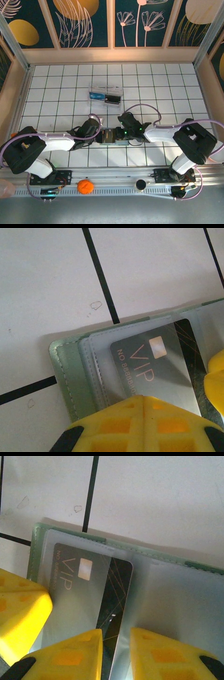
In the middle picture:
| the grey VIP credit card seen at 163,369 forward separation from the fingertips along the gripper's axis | 2 cm |
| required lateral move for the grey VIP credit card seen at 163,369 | right |
